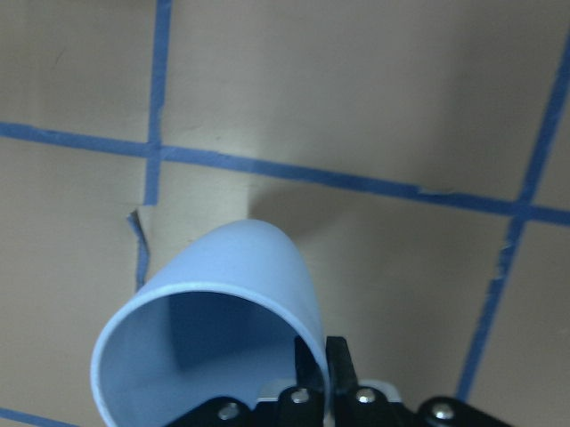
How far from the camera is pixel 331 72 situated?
0.822 feet

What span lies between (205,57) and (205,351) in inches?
6.89

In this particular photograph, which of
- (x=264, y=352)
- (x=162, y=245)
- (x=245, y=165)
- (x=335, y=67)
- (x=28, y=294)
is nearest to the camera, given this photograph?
(x=264, y=352)

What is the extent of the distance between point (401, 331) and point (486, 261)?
2.89 inches

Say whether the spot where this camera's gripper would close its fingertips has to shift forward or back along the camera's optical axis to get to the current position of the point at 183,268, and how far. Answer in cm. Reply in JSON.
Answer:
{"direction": "back", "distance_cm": 1.9}

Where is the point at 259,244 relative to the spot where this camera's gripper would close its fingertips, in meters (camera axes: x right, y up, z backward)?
(-0.024, 0.045, -0.012)

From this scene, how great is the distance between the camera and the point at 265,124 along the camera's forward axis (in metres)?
0.263

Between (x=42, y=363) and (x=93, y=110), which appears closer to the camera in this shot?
(x=93, y=110)

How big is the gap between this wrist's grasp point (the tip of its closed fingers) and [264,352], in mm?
46

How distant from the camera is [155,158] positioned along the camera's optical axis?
276mm

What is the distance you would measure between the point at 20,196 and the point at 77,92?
8.8 cm

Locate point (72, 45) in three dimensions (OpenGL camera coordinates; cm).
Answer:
(-13.8, 10.9, -26.4)

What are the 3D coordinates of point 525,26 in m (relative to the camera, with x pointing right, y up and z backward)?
(0.135, 0.107, -0.232)

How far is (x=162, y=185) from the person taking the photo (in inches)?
11.03

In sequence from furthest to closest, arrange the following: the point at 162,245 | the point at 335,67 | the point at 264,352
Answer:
1. the point at 162,245
2. the point at 335,67
3. the point at 264,352

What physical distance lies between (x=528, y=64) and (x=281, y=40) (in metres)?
0.144

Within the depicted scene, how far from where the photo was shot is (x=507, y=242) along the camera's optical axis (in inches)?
10.31

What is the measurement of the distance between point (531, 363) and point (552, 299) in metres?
0.048

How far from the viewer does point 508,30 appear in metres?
0.234

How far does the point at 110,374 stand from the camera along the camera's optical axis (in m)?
0.144

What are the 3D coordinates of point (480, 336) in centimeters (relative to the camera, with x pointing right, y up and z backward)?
(13.0, -8.2, -27.9)

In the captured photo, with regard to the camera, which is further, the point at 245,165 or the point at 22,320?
the point at 22,320

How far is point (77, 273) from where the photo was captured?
0.995 feet

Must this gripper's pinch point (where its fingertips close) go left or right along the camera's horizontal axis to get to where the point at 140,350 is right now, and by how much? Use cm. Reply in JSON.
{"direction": "left", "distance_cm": 7.0}

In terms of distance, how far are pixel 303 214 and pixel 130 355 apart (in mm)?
147

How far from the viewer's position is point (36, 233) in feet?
0.982
